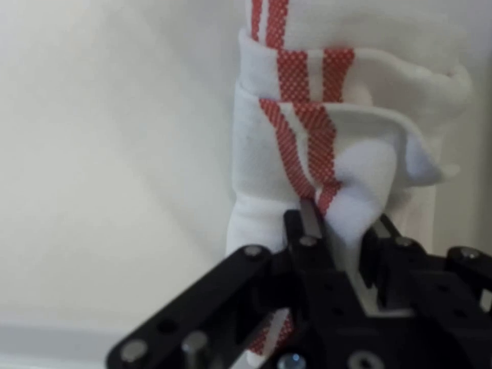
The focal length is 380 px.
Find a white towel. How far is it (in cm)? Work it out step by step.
Position in the image: (354, 85)
Opposite edges: (233, 129), (428, 142)
Span in pixels = √((428 - 233)² + (142 - 129)²) = 195 px
True span ≈ 7.8 cm
Depth = focal length · true span / span in pixels = 380 · 7.8 / 195 = 15.2 cm
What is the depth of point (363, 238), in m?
0.147
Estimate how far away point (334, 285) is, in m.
0.098
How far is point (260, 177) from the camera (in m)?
0.166
